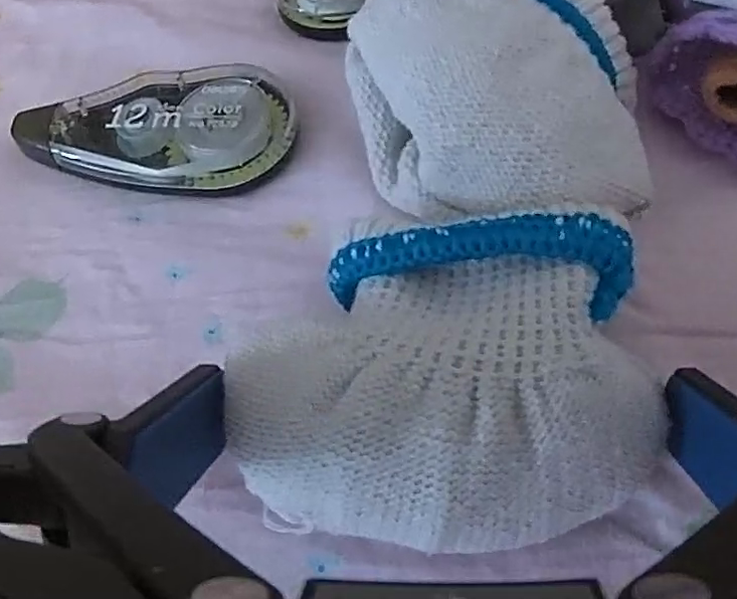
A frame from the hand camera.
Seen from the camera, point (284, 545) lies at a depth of 14.9cm.
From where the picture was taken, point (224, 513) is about 15.3cm away.
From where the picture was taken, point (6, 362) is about 17.3cm away.
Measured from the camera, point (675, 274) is 16.9cm away.
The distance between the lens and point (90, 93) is 20.1cm.
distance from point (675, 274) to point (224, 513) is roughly 11.6cm
